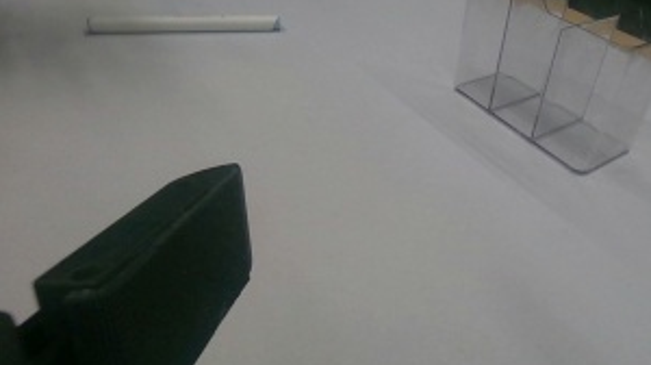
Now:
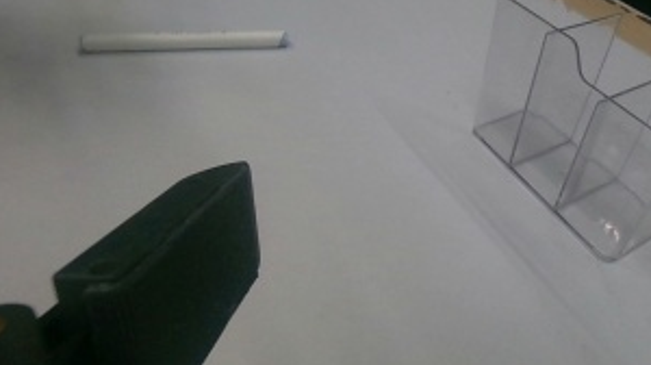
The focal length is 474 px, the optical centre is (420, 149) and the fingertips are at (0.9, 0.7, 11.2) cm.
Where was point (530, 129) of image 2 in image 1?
[503, 86]
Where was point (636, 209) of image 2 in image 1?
[601, 139]
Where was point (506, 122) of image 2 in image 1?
[482, 82]
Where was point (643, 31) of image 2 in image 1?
out of view
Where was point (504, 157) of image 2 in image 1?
[484, 105]
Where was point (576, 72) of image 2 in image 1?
[542, 10]
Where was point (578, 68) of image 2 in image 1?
[544, 5]
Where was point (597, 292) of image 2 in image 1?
[575, 196]
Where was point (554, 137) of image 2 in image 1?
[524, 92]
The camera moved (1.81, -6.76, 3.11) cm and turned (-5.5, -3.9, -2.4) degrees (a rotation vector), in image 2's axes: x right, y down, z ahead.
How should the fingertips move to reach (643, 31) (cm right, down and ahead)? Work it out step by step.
In image 1: out of view, so can't triangulate
Depth ≈ 26.1 cm
Right of the camera ≈ 12.4 cm
Down from the camera ≈ -6.6 cm
Offset = (right, down, depth) − fingertips = (12.4, -6.6, 26.1) − (0.9, 0.7, 11.2) = (11.5, -7.3, 14.9) cm
Is that point where the fingertips would close? no
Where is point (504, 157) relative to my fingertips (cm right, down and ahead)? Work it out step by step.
In image 1: (484, 105)
Lens distortion: small
Corrected for the turn = (484, 105) rotated by (5.5, 3.9, 2.4) degrees = (521, 61)
Shift in y = 61 − 157 = -96 px
Pixels from centre = 61 − 149 = -88 px
Depth = (focal length × move down − pixels from centre × move ahead) / shift = (474 × (-6.76) − (-88) × 3.11) / (-96) = (-3204.24 − (-273.68)) / (-96) = -2930.56 / (-96) = 30.5 cm
Right of the camera = (x − centre x) × depth / focal length = (504 − 420) × 30.5 / 474 = 5.4 cm
Down from the camera = (y − centre y) × depth / focal length = (157 − 149) × 30.5 / 474 = 0.5 cm
Offset = (right, down, depth) − fingertips = (5.4, 0.5, 30.5) − (0.9, 0.7, 11.2) = (4.5, -0.2, 19.3) cm
Is that point where the fingertips would close? no
